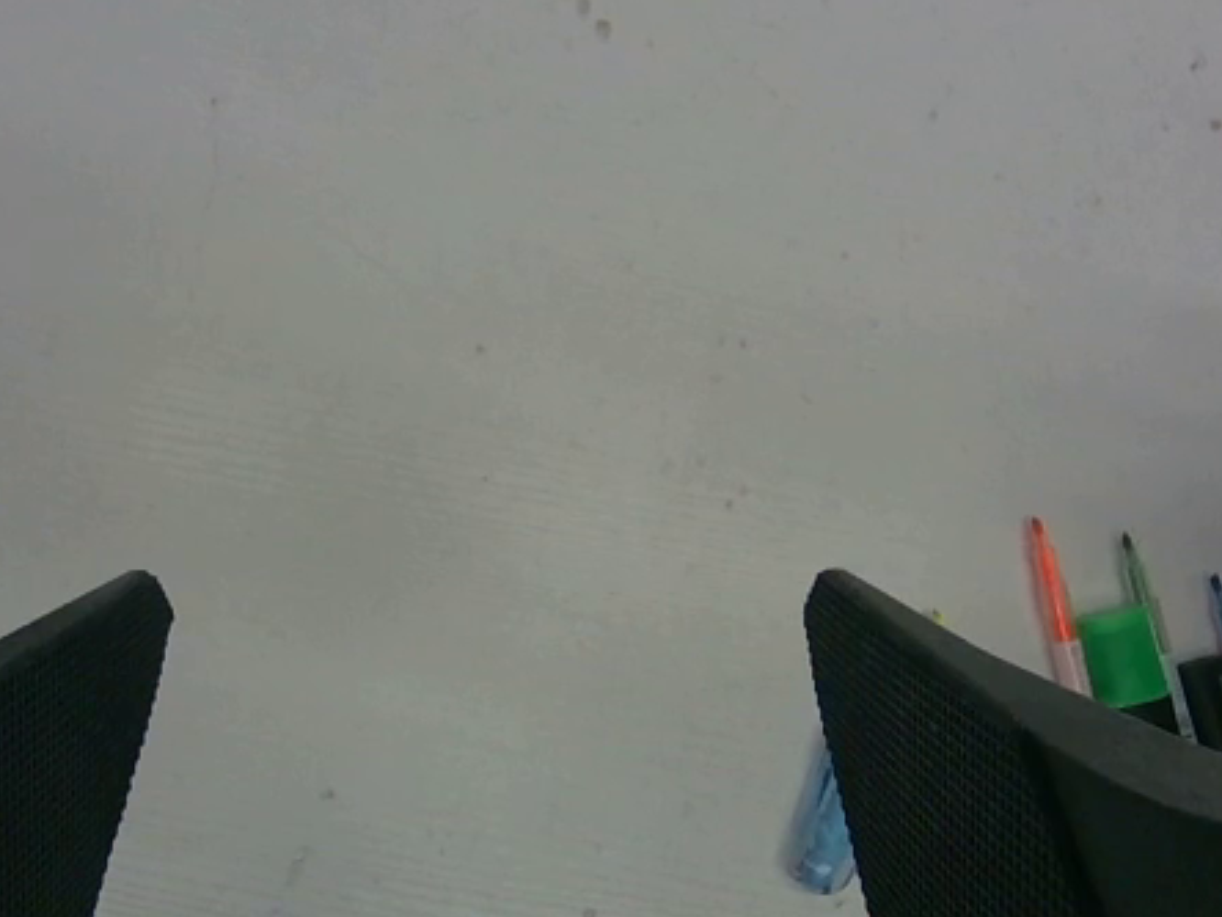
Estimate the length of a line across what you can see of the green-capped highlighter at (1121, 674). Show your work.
Real size ~ 2.6 cm
Edges: (1093, 682), (1162, 664)
Size in the image = sqrt((1162 - 1093)**2 + (682 - 664)**2) = 71 px
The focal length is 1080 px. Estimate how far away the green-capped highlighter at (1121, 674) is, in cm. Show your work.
Depth = focal length * real size / size in the image = 1080 * 2.6 / 71 = 39.5 cm
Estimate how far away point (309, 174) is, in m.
0.370
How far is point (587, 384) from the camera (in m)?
0.375
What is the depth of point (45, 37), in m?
0.363
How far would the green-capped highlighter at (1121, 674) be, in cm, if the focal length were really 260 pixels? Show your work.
Depth = focal length * real size / size in the image = 260 * 2.6 / 71 = 9.5 cm
